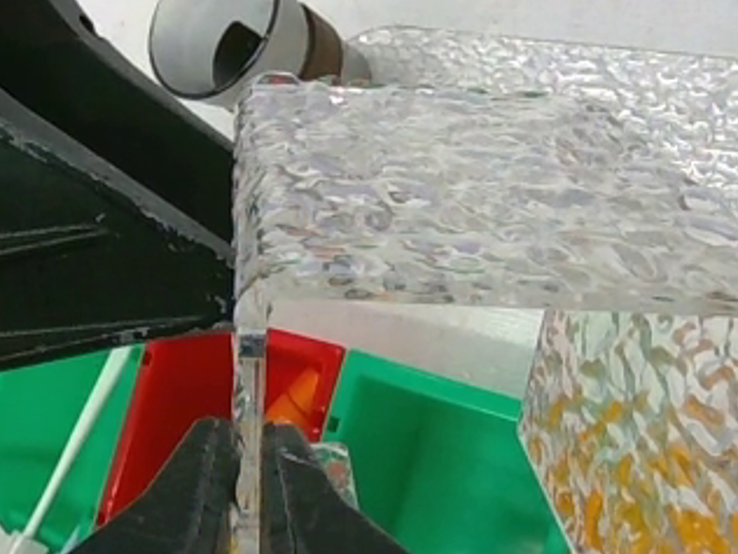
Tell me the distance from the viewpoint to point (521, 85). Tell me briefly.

Close to 49.1 cm.

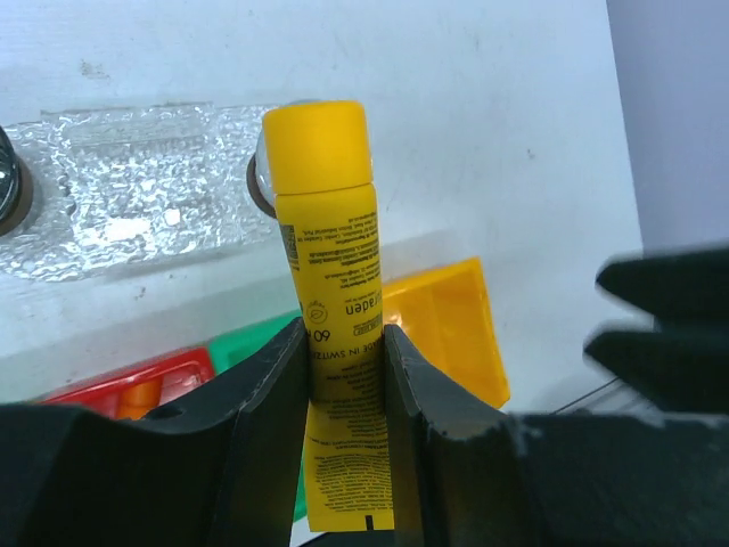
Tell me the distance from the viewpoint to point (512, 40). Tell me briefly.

Close to 51.5 cm.

